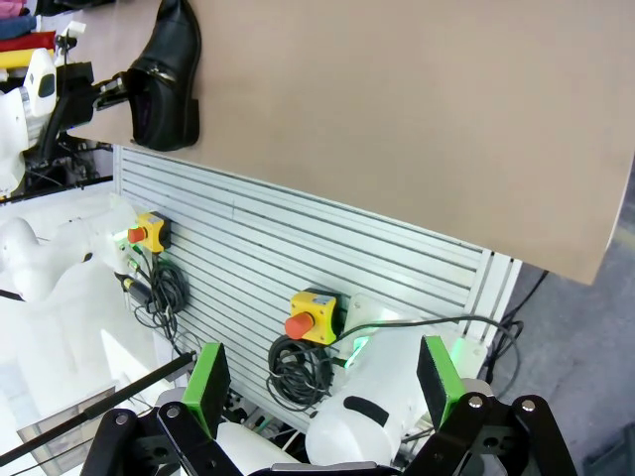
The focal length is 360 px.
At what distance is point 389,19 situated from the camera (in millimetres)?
331

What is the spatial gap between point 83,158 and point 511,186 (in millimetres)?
3172

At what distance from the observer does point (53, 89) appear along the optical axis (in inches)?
13.36

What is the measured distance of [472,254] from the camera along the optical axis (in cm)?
48.9

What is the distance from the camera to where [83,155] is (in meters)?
2.531

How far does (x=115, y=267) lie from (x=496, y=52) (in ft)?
3.236

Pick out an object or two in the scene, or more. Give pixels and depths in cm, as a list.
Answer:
- slatted panel (327,249): 62.0 cm
- shoe (164,74): 44.3 cm

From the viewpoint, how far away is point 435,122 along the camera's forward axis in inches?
13.49

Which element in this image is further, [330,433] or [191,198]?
[191,198]

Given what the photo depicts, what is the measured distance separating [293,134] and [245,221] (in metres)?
0.309

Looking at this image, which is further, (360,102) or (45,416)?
(45,416)

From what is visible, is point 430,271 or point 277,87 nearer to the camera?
point 277,87

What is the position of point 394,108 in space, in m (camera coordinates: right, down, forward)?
(0.083, -0.146, 0.361)

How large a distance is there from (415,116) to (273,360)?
0.561 m

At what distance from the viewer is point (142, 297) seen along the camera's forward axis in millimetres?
963

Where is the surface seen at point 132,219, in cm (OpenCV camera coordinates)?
(-50.1, -7.0, 89.9)

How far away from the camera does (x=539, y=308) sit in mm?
1085

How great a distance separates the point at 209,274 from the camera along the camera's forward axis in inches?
32.45
